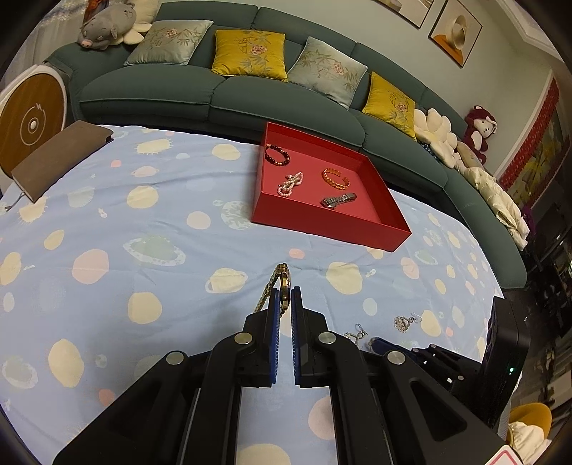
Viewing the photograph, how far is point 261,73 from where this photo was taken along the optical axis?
3.003 feet

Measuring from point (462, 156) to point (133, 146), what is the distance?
2.180 metres

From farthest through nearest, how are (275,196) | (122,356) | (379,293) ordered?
(379,293) > (275,196) > (122,356)

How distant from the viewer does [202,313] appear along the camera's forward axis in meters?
0.185

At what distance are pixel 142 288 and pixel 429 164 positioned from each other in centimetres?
140.8

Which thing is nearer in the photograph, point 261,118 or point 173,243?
point 173,243

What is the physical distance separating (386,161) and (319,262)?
93.7cm

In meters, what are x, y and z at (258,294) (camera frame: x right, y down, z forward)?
(-0.029, 0.054, 0.219)

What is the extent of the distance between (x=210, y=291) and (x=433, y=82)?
222.1 cm

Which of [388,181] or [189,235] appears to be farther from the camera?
[388,181]

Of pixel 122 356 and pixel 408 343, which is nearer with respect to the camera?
pixel 122 356

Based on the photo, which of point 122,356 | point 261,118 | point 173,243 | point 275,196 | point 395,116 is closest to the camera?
point 122,356

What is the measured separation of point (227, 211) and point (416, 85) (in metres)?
1.884

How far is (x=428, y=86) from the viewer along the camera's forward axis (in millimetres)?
1265

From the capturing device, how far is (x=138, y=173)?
0.262 m

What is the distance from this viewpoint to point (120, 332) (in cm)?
14.0

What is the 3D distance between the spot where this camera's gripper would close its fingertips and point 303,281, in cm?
12.0

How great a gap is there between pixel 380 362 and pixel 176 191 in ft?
0.962

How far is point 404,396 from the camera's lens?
45mm

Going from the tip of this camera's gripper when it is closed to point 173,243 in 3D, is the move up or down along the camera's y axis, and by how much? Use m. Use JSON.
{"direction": "up", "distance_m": 0.032}

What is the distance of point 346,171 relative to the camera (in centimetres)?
47.2

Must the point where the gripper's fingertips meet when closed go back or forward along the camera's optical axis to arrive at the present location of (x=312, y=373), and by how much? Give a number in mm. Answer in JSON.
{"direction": "back", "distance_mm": 66}

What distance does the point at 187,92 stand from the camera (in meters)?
0.678

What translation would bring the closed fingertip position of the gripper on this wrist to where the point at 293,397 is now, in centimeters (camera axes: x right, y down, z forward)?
(0.6, 10.4, 3.1)

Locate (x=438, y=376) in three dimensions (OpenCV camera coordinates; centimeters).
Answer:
(13.9, 12.4, 13.9)

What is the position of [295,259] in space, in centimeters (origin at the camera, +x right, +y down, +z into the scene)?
(0.9, 2.3, 26.3)

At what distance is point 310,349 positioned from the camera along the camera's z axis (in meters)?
0.075
